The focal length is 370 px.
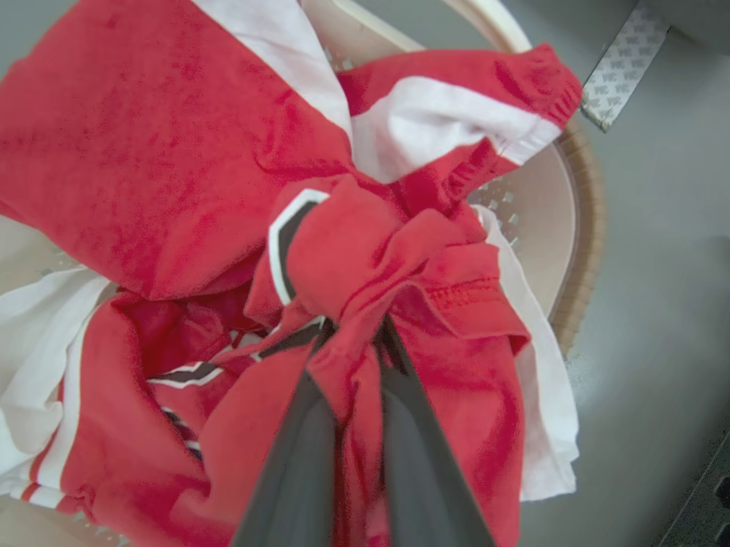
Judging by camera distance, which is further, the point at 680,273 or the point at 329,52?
the point at 680,273

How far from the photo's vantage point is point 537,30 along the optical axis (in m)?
0.33

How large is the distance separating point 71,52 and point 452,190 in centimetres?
15.7

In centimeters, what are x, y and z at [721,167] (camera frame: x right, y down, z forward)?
(34.3, -10.3, 35.7)

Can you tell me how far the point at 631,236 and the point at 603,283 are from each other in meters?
0.05

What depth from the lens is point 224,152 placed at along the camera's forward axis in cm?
16.2

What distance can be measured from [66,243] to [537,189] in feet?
0.68

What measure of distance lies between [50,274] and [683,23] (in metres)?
0.50

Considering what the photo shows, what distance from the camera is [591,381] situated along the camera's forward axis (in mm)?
333

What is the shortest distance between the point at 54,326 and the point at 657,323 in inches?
17.82

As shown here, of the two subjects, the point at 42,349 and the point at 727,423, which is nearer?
the point at 42,349

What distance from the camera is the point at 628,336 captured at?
34.0 cm

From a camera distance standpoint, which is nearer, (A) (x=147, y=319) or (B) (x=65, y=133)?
(B) (x=65, y=133)

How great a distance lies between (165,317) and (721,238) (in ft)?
1.56

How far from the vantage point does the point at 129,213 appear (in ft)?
0.51

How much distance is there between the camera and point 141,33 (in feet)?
0.48

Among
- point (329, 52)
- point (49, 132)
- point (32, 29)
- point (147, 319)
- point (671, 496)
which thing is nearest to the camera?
point (49, 132)

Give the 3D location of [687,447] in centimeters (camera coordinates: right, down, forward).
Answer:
(30.7, 16.5, 34.2)

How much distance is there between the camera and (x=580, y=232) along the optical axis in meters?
0.16

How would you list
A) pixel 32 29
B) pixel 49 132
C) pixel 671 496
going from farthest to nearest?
pixel 671 496
pixel 32 29
pixel 49 132

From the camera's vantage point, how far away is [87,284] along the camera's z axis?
0.554 feet

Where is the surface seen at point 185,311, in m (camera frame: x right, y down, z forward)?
(-0.088, 0.019, 0.178)

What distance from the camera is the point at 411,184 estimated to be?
0.15 metres
